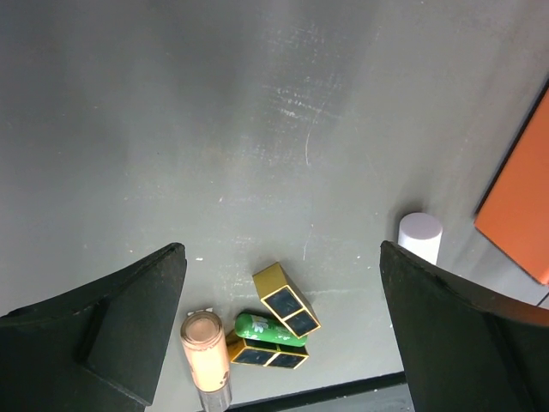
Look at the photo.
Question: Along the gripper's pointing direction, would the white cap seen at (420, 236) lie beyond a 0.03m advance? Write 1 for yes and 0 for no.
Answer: 1

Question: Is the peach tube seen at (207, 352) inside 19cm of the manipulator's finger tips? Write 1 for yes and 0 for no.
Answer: 1

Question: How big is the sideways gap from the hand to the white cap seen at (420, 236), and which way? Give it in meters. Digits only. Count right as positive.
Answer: 0.102

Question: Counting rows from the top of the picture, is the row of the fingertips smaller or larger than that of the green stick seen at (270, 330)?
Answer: smaller

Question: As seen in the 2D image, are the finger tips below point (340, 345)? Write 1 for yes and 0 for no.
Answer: 0

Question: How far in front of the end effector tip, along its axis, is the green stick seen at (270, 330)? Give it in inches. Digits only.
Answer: 0.7

